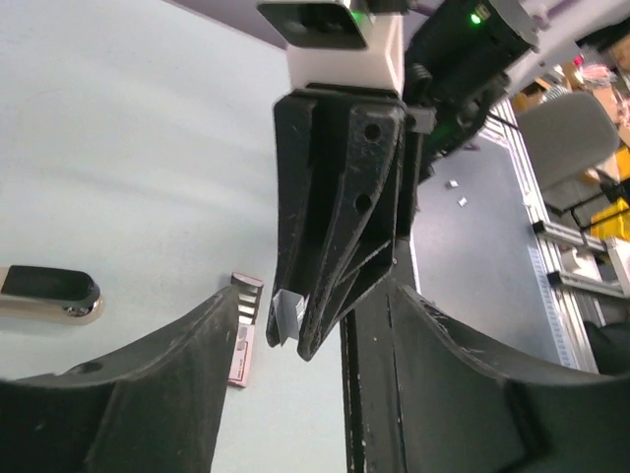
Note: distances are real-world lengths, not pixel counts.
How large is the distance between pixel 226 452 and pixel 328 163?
1.082 feet

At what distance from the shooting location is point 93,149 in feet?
1.454

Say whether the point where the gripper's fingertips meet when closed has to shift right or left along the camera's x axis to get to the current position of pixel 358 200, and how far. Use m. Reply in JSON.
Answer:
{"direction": "right", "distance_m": 0.022}

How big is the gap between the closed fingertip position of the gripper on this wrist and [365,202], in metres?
0.058

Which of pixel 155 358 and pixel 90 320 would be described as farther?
pixel 90 320

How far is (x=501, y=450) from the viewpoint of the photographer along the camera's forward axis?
0.062 metres

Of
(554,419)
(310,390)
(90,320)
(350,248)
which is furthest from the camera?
(310,390)

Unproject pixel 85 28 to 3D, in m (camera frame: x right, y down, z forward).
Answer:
(-0.306, -0.278, 0.500)

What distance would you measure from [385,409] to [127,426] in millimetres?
483

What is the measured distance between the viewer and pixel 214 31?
24.27 inches

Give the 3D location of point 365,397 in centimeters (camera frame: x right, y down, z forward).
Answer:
(6.0, 20.1, 48.7)

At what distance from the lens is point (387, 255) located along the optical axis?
0.227 m

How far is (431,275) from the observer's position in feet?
2.095

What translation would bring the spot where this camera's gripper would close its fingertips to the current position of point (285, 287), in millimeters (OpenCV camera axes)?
(-15, 7, 47)

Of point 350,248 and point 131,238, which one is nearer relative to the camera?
point 350,248

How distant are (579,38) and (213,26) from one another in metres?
0.520

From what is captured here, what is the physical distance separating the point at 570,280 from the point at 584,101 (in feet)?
3.770

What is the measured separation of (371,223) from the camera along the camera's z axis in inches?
8.38

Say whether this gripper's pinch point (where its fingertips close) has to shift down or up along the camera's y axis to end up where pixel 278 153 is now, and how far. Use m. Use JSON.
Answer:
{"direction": "up", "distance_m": 0.062}

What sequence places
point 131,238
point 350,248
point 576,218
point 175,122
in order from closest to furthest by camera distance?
point 350,248 < point 131,238 < point 175,122 < point 576,218

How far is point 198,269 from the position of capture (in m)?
0.446

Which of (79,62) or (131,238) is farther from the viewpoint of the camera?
(79,62)

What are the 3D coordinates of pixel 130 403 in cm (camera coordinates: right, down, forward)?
(-3.3, 2.9, 6.6)

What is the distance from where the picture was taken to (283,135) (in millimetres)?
192

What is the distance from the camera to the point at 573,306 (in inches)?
31.80

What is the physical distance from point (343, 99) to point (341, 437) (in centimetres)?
40.2

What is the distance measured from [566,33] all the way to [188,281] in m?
0.432
